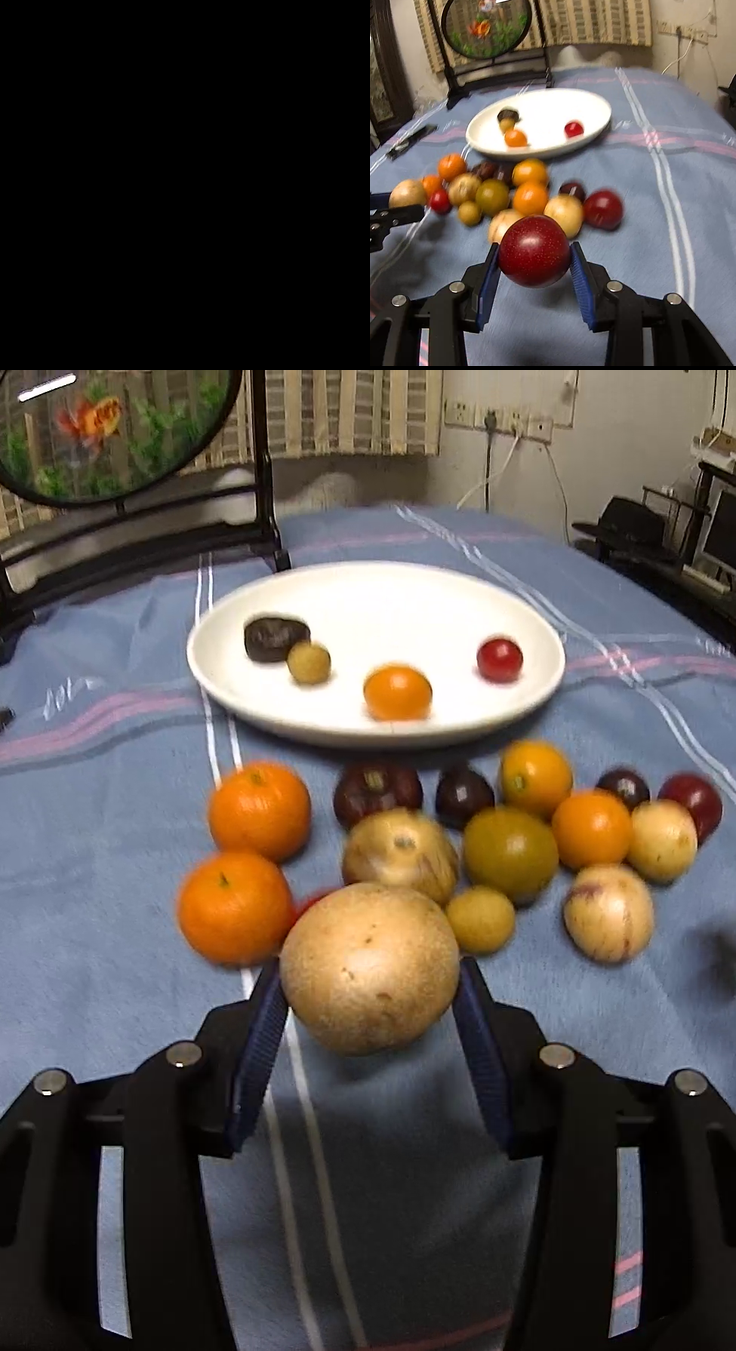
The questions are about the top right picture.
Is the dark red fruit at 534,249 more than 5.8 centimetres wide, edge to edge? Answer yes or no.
no
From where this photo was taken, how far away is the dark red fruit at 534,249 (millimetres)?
The depth is 94 millimetres.
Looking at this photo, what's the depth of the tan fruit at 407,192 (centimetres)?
About 17.7 centimetres.
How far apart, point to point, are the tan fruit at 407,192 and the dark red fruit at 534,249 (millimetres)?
Roughly 156 millimetres.
